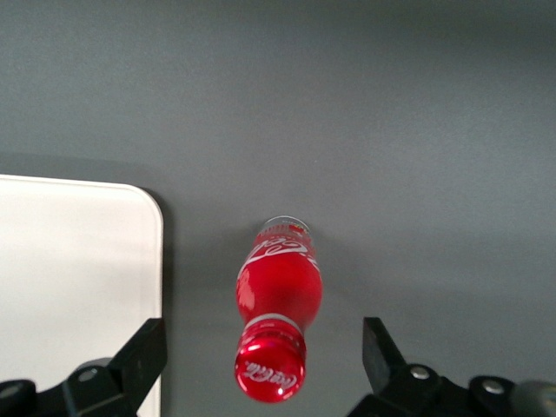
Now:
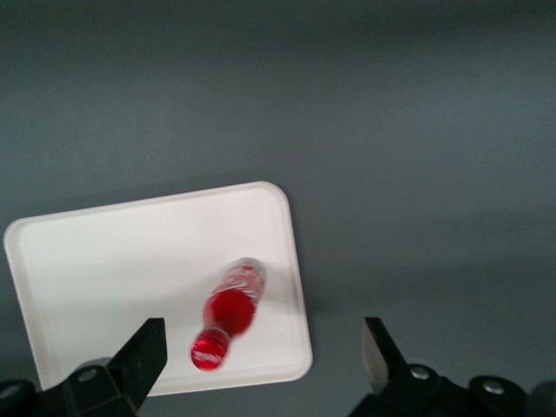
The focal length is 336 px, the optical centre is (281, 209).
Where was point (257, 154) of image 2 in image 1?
[121, 155]
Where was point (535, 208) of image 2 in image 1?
[471, 306]
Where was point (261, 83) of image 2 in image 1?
[143, 59]
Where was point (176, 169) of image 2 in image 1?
[6, 150]
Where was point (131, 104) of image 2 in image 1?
out of view
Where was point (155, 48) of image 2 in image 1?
out of view
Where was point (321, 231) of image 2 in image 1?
[189, 275]
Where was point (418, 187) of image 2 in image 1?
[328, 247]
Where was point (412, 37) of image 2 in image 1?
[362, 45]
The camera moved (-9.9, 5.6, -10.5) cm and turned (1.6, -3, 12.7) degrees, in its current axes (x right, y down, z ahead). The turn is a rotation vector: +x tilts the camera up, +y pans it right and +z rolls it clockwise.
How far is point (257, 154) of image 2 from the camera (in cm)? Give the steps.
Match in image 1: (121, 155)
Lens distortion: small
Corrected for the turn = (121, 155) rotated by (-1.6, 3, -12.7) degrees = (136, 199)
Parallax in x = 136 − 257 = -121 px
Pixels from centre = 136 − 281 = -145 px
Depth = (focal length × move right − pixels from centre × move ahead) / parallax = (336 × (-9.9) − (-145) × (-10.5)) / (-121) = (-3326.4 − 1522.5) / (-121) = -4848.9 / (-121) = 40.1 cm
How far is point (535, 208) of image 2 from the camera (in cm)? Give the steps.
Match in image 1: (471, 306)
Lens distortion: small
Corrected for the turn = (471, 306) rotated by (-1.6, 3, -12.7) degrees = (515, 272)
Parallax in y = 272 − 208 = 64 px
Pixels from centre = 272 − 209 = 63 px
Depth = (focal length × move down − pixels from centre × move ahead) / parallax = (336 × 5.6 − 63 × (-10.5)) / 64 = (1881.6 − (-661.5)) / 64 = 2543.1 / 64 = 39.7 cm
